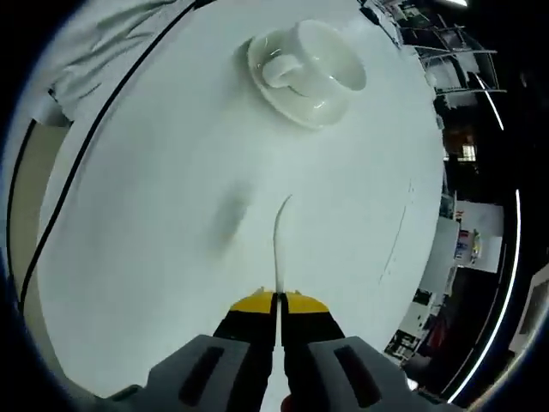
[INFO] estimated depth of the thin white spoon at (278, 245) (millimetres): 203
[INFO] distant one of the spot at (337, 259), the spot at (324, 142): spot at (337, 259)
[INFO] the spot at (323, 94) distance to camera (millimetres): 153
[INFO] greater camera distance (the spot at (154, 200), the spot at (275, 230)): spot at (275, 230)
[INFO] the spot at (154, 162) z distance from camera (millimetres): 130
